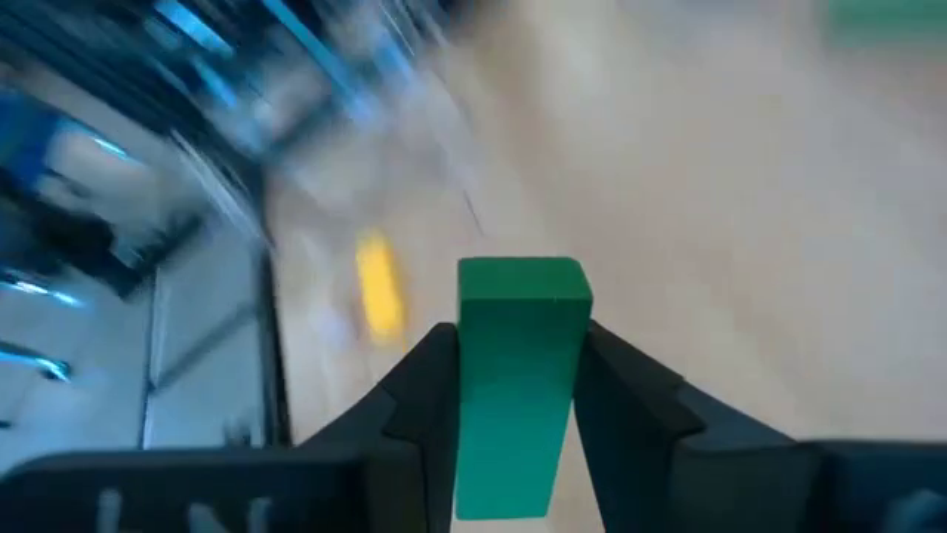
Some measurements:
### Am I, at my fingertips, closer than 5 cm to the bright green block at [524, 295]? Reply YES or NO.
YES

